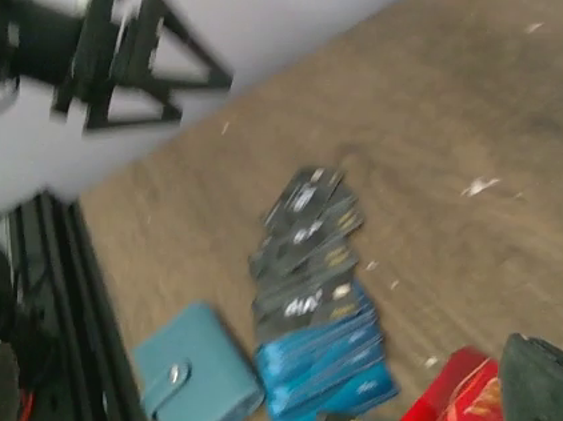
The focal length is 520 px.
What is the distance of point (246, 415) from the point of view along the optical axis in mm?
378

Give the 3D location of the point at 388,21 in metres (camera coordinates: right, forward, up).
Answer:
(0.144, 0.695, 0.254)

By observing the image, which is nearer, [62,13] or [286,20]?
[62,13]

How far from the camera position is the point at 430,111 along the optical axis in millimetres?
541

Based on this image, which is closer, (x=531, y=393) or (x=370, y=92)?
(x=531, y=393)

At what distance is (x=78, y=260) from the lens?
22.43 inches

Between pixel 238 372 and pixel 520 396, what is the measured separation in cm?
31.5

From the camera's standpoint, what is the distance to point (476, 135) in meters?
0.49

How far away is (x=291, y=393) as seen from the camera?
0.37 meters

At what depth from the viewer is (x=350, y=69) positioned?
645 mm

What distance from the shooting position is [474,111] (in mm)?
518

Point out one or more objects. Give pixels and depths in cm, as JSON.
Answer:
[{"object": "teal card holder", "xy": [192, 381], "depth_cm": 39.0}, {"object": "black frame rail", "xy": [79, 301], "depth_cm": 52.1}]

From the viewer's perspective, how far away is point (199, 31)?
0.69m

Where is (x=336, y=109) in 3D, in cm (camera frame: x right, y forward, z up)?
(6.3, 59.6, 11.6)

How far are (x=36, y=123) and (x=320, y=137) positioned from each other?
0.37 m

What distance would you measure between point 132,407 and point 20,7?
1.004 feet

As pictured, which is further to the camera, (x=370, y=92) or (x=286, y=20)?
(x=286, y=20)

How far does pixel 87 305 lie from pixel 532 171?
1.405 ft
